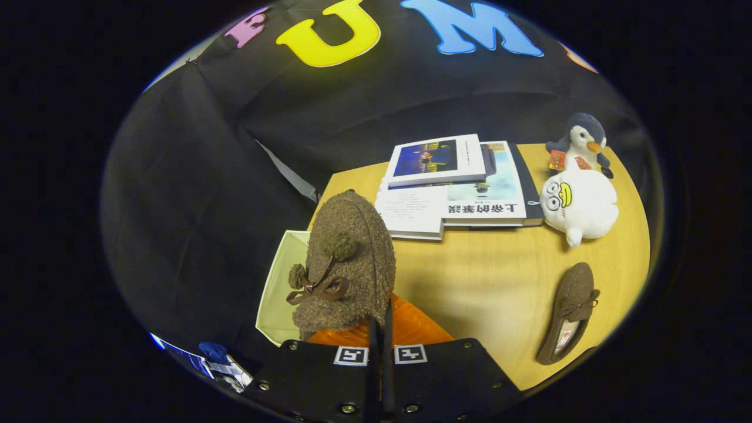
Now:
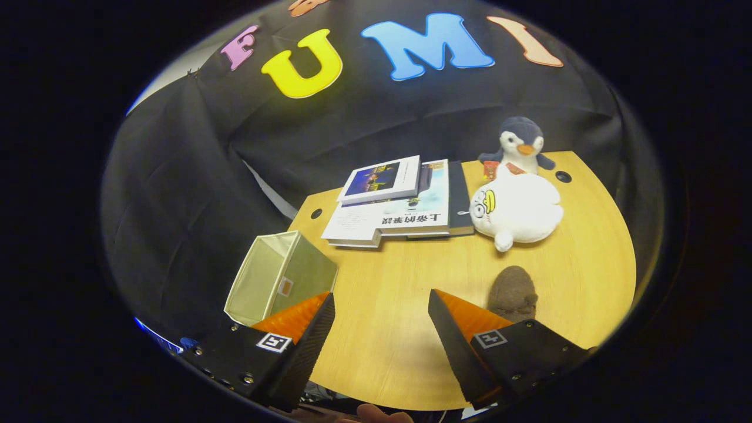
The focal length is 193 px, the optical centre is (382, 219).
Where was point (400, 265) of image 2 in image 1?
[465, 258]
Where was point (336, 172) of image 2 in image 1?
[368, 148]
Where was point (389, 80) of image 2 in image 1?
[436, 52]
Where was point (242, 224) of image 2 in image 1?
[260, 213]
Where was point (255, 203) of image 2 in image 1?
[271, 186]
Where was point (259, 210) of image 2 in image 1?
[279, 195]
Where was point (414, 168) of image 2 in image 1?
[476, 148]
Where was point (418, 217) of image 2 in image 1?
[492, 207]
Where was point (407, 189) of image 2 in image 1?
[476, 173]
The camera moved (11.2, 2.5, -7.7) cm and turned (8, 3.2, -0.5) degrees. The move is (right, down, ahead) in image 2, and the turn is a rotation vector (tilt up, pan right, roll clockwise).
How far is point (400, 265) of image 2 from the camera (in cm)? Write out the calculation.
In image 1: (465, 258)
Lens distortion: too large to triangulate
Depth by eye: about 43.0 cm
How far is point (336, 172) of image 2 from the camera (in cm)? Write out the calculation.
In image 1: (368, 148)
Lens distortion: too large to triangulate
Depth by eye: about 82.6 cm
